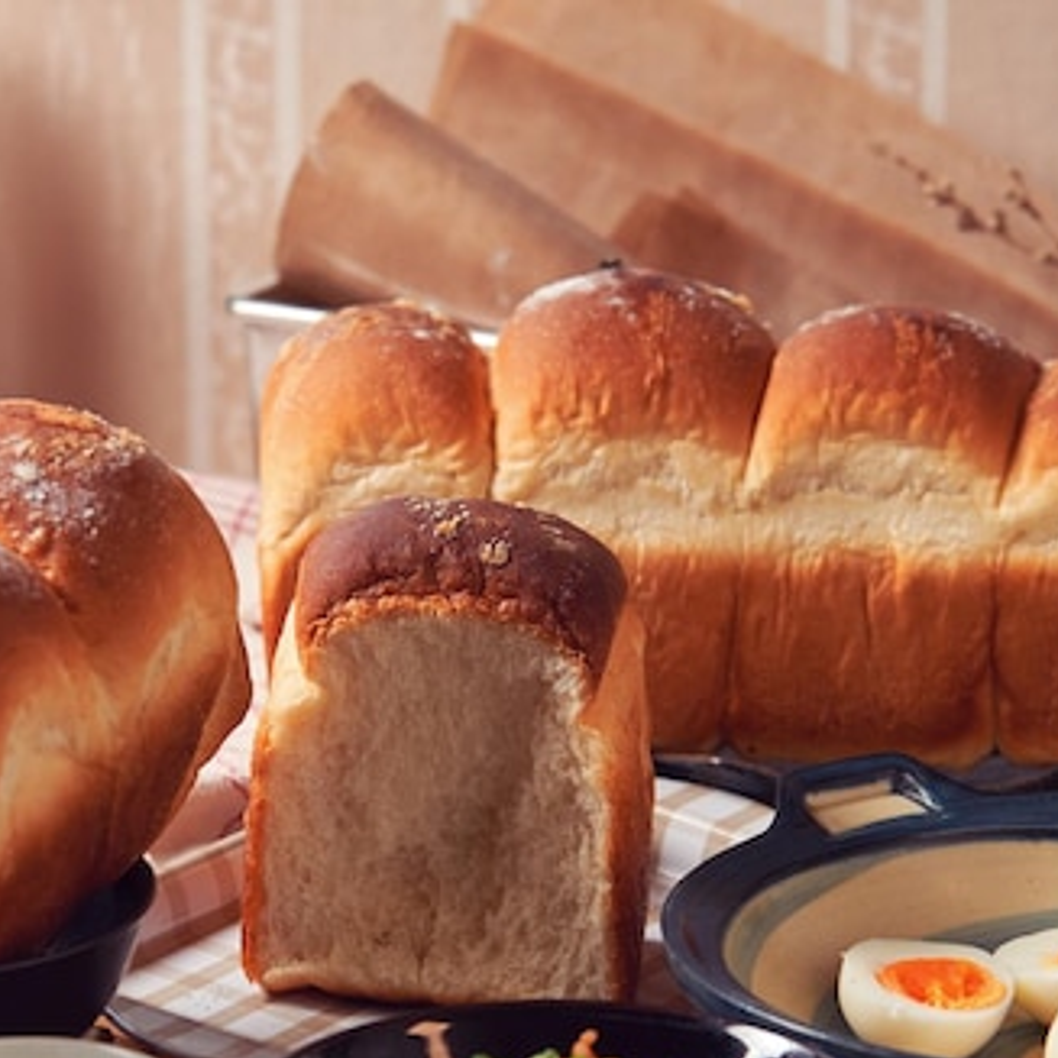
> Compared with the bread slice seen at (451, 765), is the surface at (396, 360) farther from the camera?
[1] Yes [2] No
[1] Yes
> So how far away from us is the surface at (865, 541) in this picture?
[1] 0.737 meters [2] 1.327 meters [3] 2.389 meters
[2] 1.327 meters
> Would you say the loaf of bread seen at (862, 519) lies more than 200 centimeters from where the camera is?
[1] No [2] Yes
[1] No
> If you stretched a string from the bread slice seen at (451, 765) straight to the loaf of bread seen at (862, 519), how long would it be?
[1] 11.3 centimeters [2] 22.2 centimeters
[2] 22.2 centimeters
